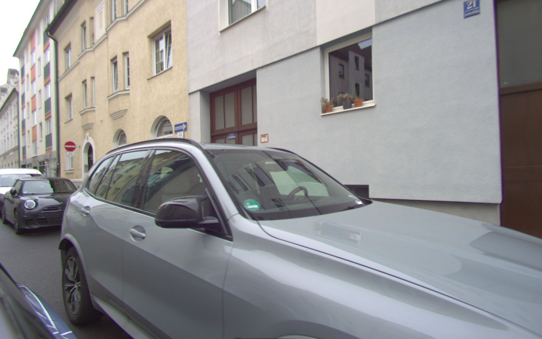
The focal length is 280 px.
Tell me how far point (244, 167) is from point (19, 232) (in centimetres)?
821

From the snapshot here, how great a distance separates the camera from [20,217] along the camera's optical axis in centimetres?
694

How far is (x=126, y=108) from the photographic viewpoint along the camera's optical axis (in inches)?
487

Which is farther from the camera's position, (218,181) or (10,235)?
(10,235)

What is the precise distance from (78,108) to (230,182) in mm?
18301

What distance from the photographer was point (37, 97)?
24.8m

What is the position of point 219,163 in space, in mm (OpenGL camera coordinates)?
(-301, 32, -1789)

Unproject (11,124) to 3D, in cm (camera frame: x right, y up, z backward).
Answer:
(-3231, 541, -3565)

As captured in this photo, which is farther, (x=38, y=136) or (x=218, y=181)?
(x=38, y=136)

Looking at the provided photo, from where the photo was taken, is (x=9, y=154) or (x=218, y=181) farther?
(x=9, y=154)

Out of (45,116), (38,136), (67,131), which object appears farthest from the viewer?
(38,136)

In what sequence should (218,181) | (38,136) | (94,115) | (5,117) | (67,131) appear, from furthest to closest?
(5,117) > (38,136) > (67,131) > (94,115) > (218,181)

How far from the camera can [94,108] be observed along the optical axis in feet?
49.8

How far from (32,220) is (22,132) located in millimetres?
31715

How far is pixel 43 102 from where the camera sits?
76.9ft

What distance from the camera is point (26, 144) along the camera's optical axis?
2845 centimetres

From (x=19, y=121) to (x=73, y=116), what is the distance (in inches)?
805

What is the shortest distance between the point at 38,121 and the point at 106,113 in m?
16.2

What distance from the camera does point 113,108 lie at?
12961 mm

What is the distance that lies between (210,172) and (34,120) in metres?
32.6

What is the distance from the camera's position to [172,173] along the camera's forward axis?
8.34 feet

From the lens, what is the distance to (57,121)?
2006 centimetres

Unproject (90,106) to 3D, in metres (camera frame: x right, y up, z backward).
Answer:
(-9.63, 3.30, -15.35)
